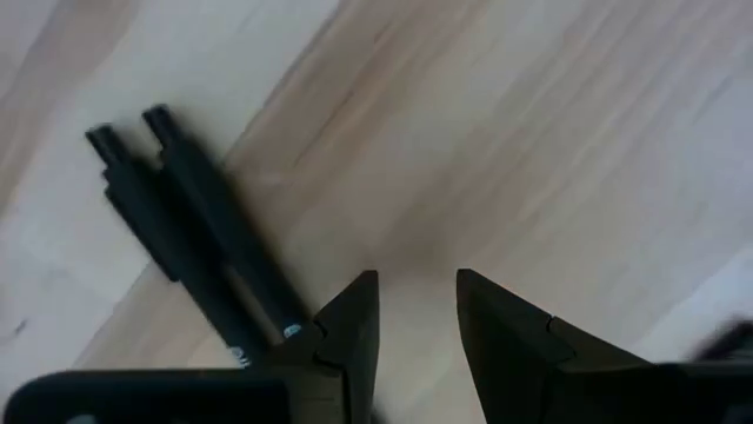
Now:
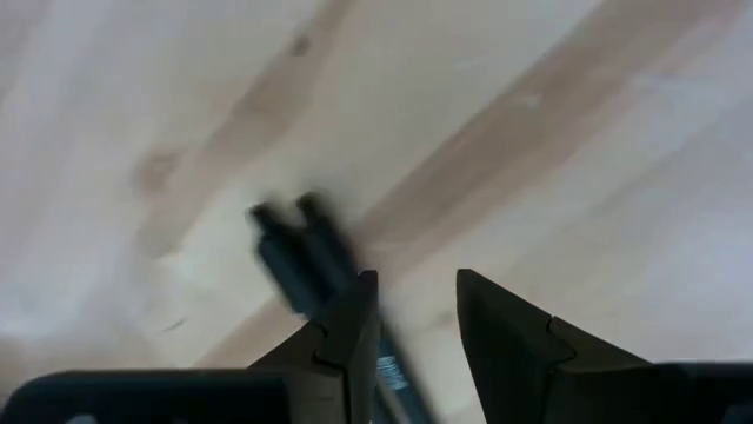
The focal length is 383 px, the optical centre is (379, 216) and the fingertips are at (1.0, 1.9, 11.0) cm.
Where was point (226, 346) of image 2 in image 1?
[97, 352]
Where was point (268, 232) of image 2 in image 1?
[115, 165]
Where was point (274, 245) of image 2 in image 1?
[133, 187]
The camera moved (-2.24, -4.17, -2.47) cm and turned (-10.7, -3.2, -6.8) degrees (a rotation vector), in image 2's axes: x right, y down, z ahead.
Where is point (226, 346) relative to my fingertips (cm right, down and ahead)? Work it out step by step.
Match in image 1: (97, 352)
Lens distortion: small
With the camera's turn undone = (97, 352) rotated by (10.7, 3.2, 6.8) degrees = (130, 242)
Disparity in y = 242 - 346 = -104 px
Pixels from centre = 242 - 216 = 26 px
Depth = (focal length × move down - pixels from centre × move ahead) / disparity = (383 × (-4.17) - 26 × (-2.47)) / (-104) = (-1597.11 - (-64.22)) / (-104) = -1532.89 / (-104) = 14.7 cm
Right of the camera = (x - centre x) × depth / focal length = (226 - 379) × 14.7 / 383 = -5.9 cm
Down from the camera = (y - centre y) × depth / focal length = (346 - 216) × 14.7 / 383 = 5.0 cm
Offset = (right, down, depth) - fingertips = (-5.9, 5.0, 14.7) - (1.0, 1.9, 11.0) = (-6.9, 3.1, 3.7) cm
Between the fingers? no
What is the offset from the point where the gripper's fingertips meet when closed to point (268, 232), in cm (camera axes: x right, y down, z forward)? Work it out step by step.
Match in image 1: (115, 165)
Lens distortion: small
With the camera's turn undone = (115, 165) rotated by (10.7, 3.2, 6.8) degrees = (145, 62)
Disparity in y = 62 - 232 = -170 px
Pixels from centre = 62 - 216 = -154 px
Depth = (focal length × move down - pixels from centre × move ahead) / disparity = (383 × (-4.17) - (-154) × (-2.47)) / (-170) = (-1597.11 - 380.38) / (-170) = -1977.49 / (-170) = 11.6 cm
Right of the camera = (x - centre x) × depth / focal length = (268 - 379) × 11.6 / 383 = -3.4 cm
Down from the camera = (y - centre y) × depth / focal length = (232 - 216) × 11.6 / 383 = 0.5 cm
Offset = (right, down, depth) - fingertips = (-3.4, 0.5, 11.6) - (1.0, 1.9, 11.0) = (-4.4, -1.4, 0.6) cm
Between the fingers? maybe
